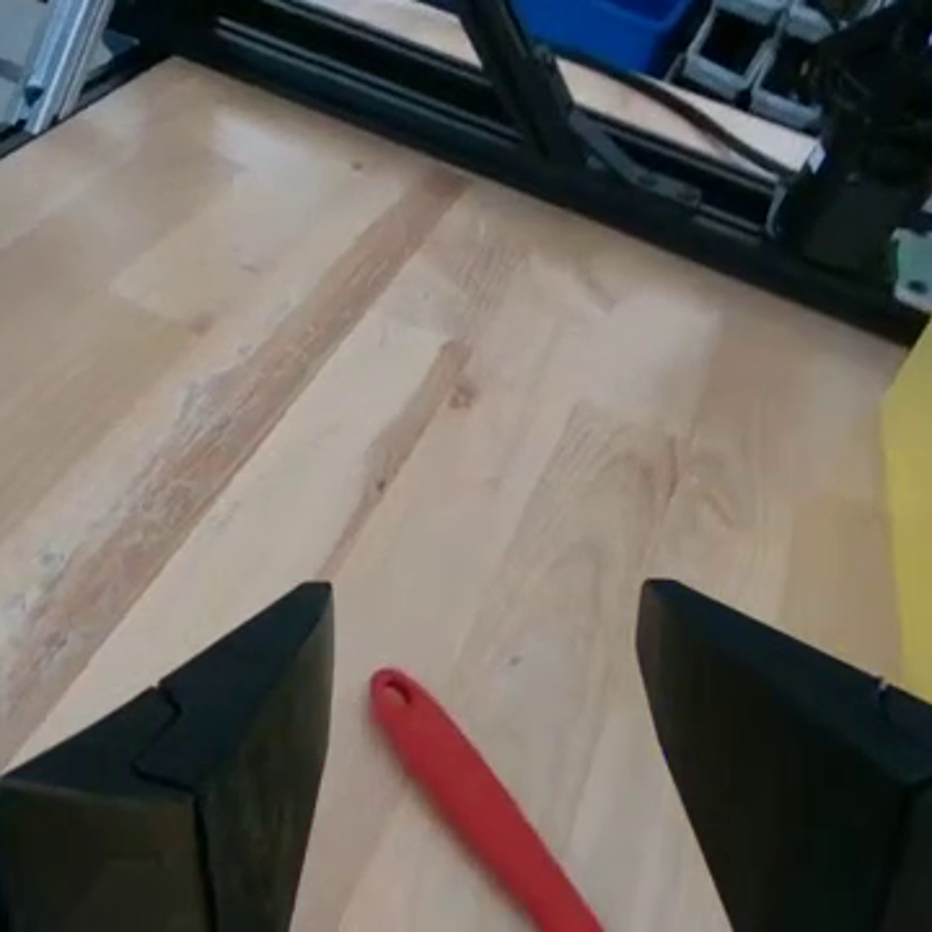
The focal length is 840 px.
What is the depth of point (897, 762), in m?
0.061
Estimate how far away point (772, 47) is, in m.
1.788
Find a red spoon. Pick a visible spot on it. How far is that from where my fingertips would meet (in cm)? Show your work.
Where the fingertips would meet: at (486, 613), depth ~ 10.9 cm
Red spoon: at (464, 803), depth ~ 22.2 cm
Forward = object depth - fingertip depth = 22.2 - 10.9 = 11.3 cm
Right of the fingertips ~ 0.5 cm
Down from the fingertips ~ 7.0 cm
Straight-line distance = sqrt(forward**2 + right**2 + down**2) = sqrt(11.3**2 + 0.5**2 + 7.0**2) = 13.3 cm
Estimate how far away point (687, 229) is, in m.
0.408
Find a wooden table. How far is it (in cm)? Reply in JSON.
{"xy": [91, 389], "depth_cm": 30.1}
